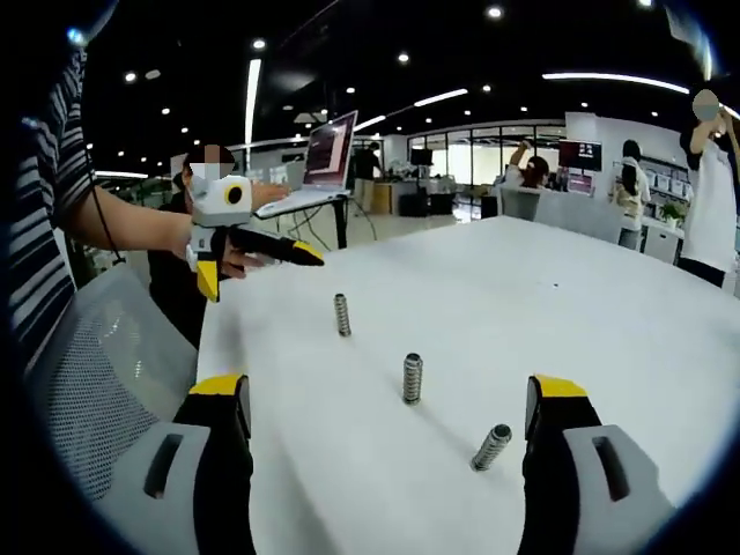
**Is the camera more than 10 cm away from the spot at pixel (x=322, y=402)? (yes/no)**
Yes

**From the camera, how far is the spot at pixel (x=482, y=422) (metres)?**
0.172 m

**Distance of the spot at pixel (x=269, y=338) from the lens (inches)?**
12.3 in

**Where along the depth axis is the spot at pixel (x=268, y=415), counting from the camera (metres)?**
0.192 m

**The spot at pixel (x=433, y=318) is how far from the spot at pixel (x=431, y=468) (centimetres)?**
21.9 cm

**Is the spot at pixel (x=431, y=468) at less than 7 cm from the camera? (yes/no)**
No

